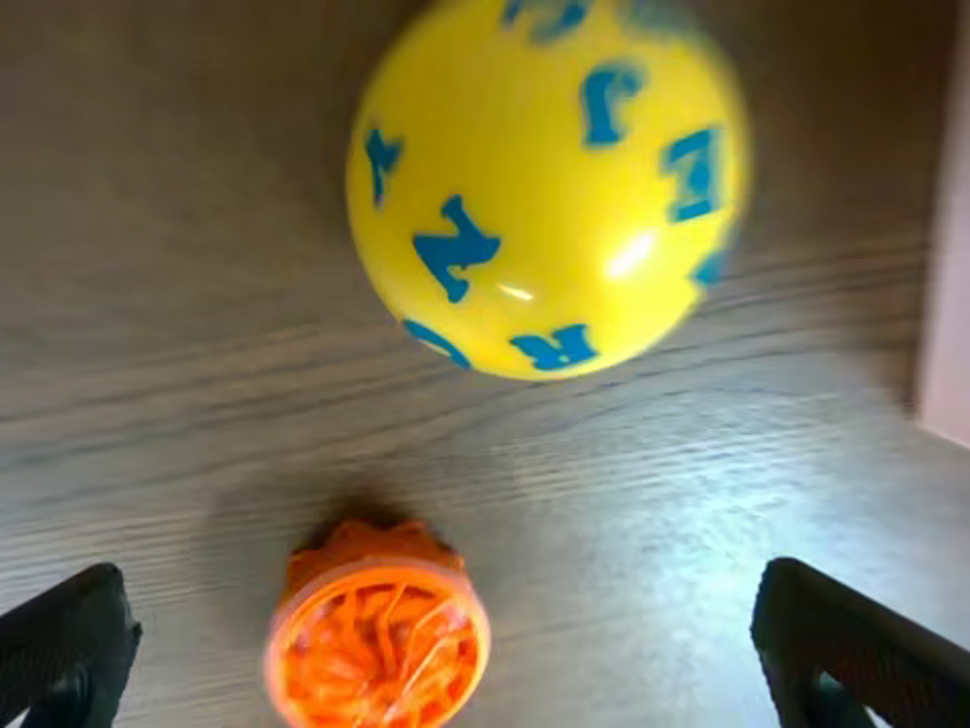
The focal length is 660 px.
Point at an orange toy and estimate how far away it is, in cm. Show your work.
Position in the image: (378, 638)
Edge pixels: (273, 623), (488, 623)
Apparent size = 488 − 273 = 215 px
Physical size ≈ 4.9 cm
Depth = focal length × physical size ÷ apparent size = 660 × 4.9 ÷ 215 = 15.0 cm
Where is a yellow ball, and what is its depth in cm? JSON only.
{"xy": [550, 170], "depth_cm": 8.5}
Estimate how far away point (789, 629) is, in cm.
8.7
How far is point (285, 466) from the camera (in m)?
0.158
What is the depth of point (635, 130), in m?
0.086
